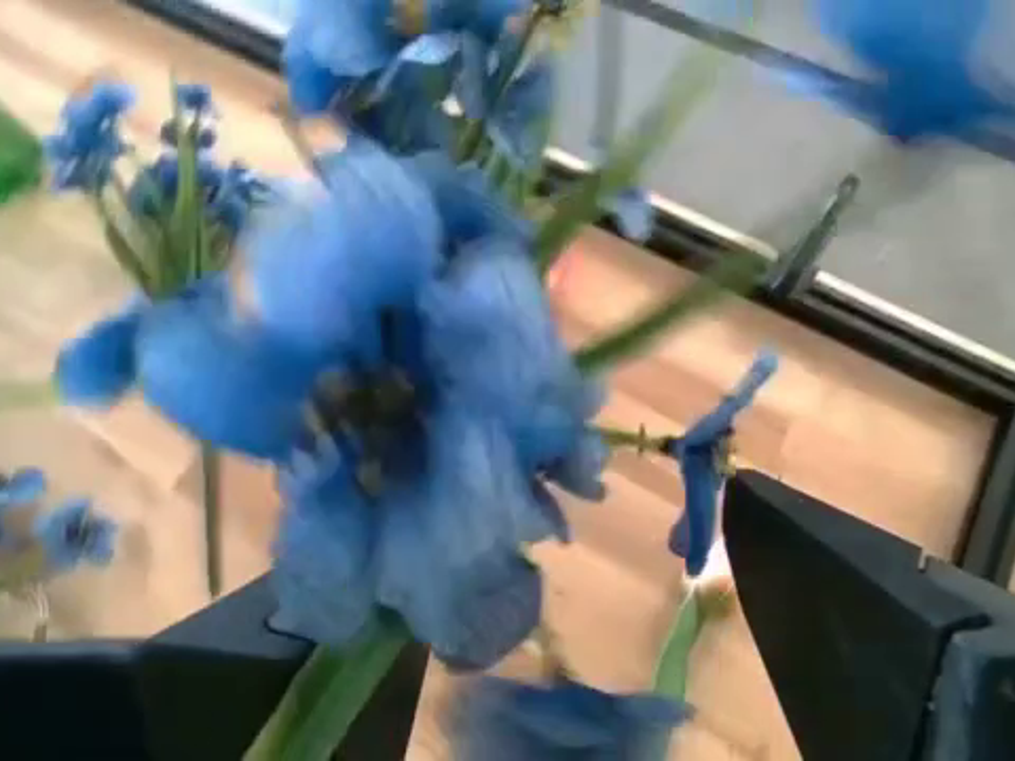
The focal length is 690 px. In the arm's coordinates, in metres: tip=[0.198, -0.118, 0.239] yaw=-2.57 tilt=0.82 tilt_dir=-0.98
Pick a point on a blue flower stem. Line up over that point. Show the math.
Blue flower stem: at (330, 698)
Where the gripper would land: (568, 650)
Gap right in the picture ~ -0.028 m
Gap up in the picture ~ -0.030 m
Picture right, in the arm's axes = (cos(yaw), sin(yaw)) = (cos(-2.57), sin(-2.57)) = (-0.841, -0.541)
Picture up, in the arm's axes = (-sin(yaw), cos(yaw)) = (0.541, -0.841)
Move = gap right * picture right + gap up * picture up = -0.028 * (-0.841, -0.541) + (-0.030) * (0.541, -0.841) = (0.007, 0.040) m
Goal = tip + move = (0.198, -0.118) + (0.007, 0.040) = (0.205, -0.078) m
Distance to move = sqrt(0.007**2 + 0.040**2) = 0.041 m
Lined up to begin with (within 0.02 m)? 0.041 >= 0.02, so no
